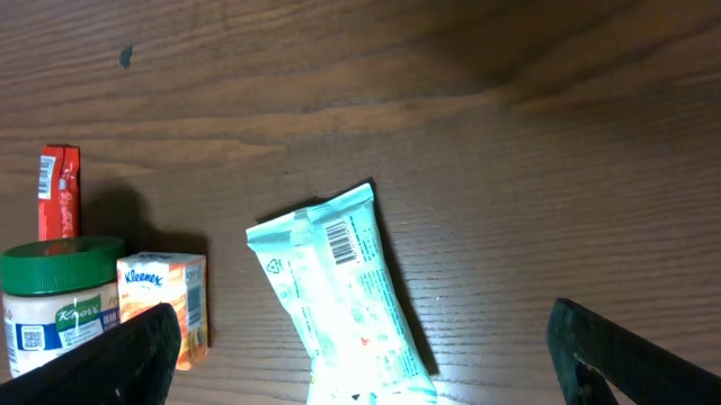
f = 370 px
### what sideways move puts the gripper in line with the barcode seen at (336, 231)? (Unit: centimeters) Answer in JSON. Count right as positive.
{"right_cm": -1.3}

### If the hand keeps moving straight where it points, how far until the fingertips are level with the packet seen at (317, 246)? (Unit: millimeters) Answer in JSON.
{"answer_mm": 112}

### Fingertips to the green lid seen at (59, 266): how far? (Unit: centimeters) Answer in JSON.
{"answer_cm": 22.3}

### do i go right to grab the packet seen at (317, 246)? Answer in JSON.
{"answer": false}

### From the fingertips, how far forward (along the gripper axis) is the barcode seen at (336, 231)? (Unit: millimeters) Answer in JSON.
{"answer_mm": 116}

